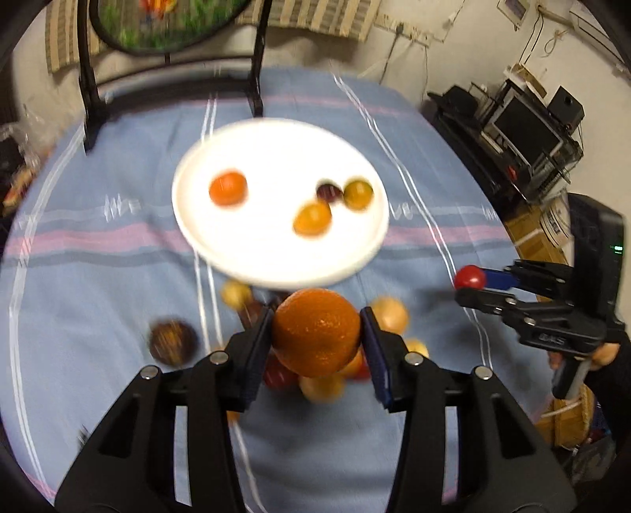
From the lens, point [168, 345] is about 0.162 m away.
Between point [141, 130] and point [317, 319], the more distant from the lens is point [141, 130].
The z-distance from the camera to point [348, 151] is 0.330 m.
